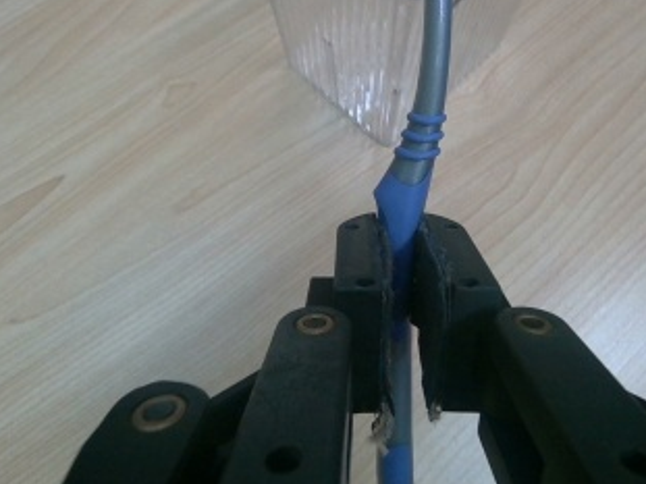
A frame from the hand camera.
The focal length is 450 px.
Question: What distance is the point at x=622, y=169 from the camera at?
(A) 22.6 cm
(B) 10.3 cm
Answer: (A) 22.6 cm

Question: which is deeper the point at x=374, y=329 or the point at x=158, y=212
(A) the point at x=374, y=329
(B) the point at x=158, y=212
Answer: (B) the point at x=158, y=212

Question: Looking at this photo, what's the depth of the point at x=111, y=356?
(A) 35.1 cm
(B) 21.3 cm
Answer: (B) 21.3 cm

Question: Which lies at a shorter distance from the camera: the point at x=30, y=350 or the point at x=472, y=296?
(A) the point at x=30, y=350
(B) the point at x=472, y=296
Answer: (B) the point at x=472, y=296

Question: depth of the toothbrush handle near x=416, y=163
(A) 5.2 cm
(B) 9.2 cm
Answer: (B) 9.2 cm

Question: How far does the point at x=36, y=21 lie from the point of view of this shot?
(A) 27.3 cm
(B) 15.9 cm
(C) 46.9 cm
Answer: (A) 27.3 cm

